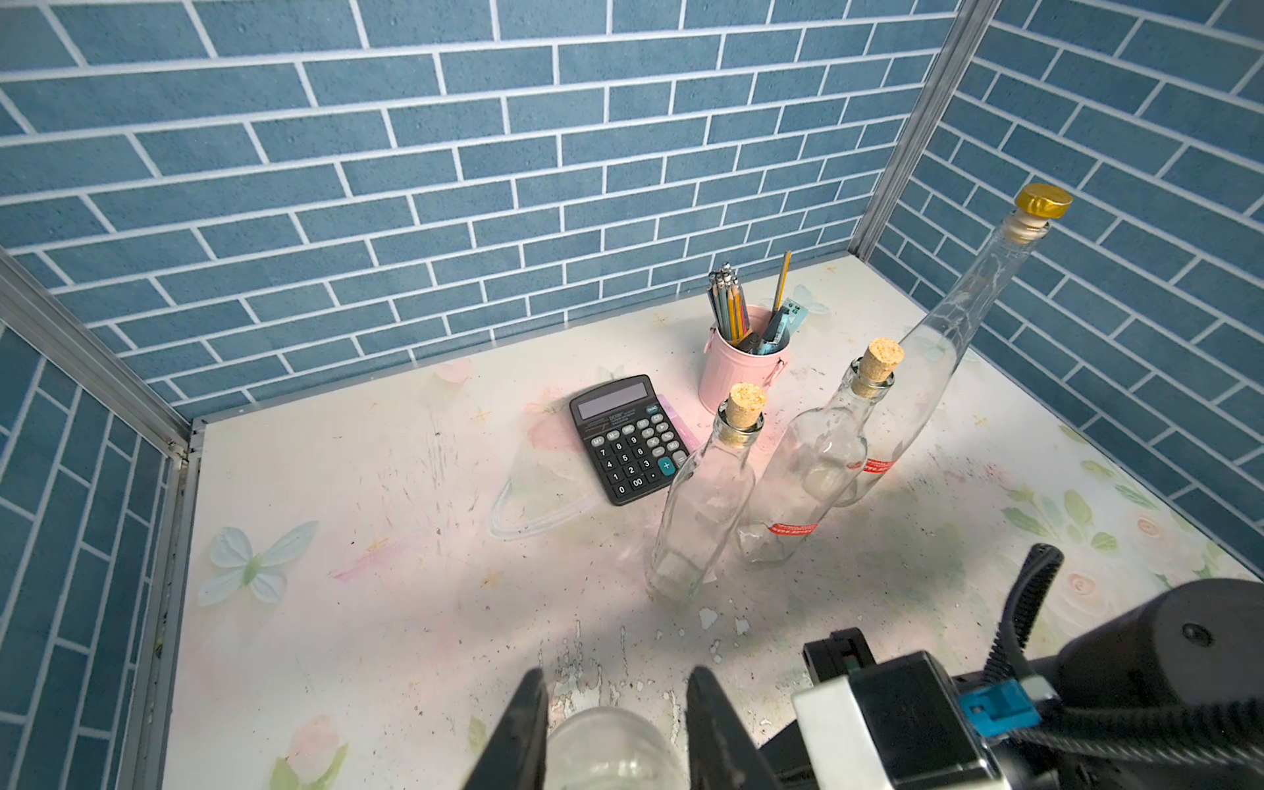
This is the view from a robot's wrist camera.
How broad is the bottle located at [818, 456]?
I'd say 6 centimeters.

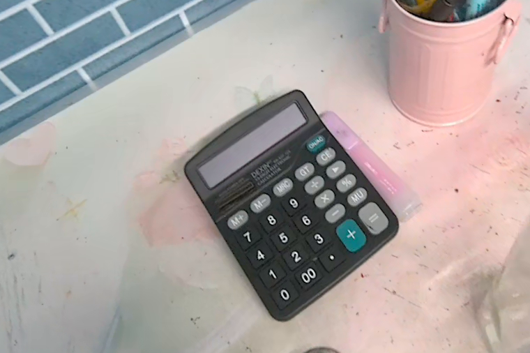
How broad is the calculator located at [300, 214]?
I'd say 11 centimeters.

